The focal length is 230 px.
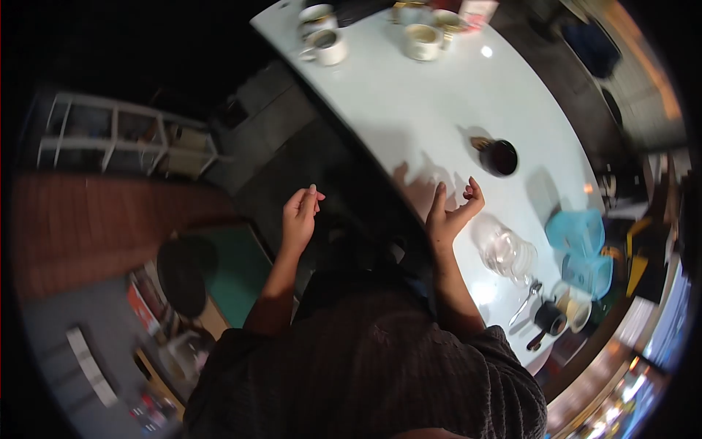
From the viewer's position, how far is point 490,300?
0.458 metres

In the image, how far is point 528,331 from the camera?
17.62 inches

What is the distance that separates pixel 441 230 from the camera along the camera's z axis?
37.7 centimetres

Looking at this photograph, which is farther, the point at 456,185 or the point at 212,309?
the point at 212,309

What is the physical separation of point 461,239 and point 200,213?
4.061 feet

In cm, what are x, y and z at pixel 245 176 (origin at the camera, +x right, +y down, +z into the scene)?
(-75.9, -35.3, 142.3)

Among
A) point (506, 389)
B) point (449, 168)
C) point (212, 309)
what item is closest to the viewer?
point (506, 389)

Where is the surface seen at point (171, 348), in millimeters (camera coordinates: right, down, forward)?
(-648, 434, 508)

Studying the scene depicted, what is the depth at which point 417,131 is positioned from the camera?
450 mm

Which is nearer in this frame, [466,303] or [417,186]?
[466,303]

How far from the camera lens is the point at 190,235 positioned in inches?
31.86

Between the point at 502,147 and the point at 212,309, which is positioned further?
the point at 212,309

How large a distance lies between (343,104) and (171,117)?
1.327m

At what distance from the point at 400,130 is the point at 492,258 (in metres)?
0.348

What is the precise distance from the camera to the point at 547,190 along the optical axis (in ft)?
1.345

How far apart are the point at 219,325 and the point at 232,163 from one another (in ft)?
3.949

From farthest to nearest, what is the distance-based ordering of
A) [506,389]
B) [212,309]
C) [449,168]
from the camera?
[212,309]
[449,168]
[506,389]

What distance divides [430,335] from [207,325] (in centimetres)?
89.3

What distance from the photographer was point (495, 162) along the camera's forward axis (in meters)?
0.389

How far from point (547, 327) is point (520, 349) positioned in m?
0.102

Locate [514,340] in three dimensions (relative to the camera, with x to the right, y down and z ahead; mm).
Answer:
(447, 318, 451)

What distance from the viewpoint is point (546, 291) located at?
430mm

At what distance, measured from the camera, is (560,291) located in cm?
42.8
